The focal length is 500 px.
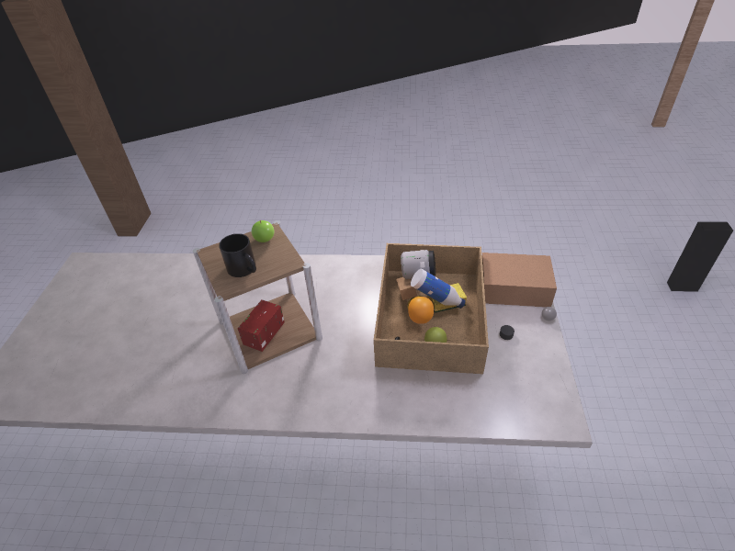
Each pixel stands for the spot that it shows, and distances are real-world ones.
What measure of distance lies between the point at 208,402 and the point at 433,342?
0.626m

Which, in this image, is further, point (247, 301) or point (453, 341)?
point (247, 301)

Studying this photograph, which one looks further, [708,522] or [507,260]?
[708,522]

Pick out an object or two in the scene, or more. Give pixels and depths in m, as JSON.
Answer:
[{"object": "bottle", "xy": [436, 288], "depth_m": 1.461}, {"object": "jar", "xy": [417, 263], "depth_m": 1.510}, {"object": "box", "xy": [518, 279], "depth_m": 1.519}]

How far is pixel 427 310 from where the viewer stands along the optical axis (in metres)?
1.414

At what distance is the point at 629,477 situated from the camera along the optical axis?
1.973m

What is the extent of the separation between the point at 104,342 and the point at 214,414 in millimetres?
470

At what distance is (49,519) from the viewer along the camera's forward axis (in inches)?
77.12

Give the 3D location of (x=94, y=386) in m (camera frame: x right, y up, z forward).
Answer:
(-0.768, -0.311, 1.409)

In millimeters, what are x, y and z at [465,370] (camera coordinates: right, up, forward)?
(269, -261, 1377)

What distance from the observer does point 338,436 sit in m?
1.282

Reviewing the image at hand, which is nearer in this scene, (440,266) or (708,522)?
(440,266)

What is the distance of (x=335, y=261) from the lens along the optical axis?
5.723 ft

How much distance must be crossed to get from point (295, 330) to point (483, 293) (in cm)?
56.6

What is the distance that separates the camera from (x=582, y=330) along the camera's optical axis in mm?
2518

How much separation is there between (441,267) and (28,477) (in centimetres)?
191.9

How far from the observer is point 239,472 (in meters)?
2.061

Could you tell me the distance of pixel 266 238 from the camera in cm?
134.2
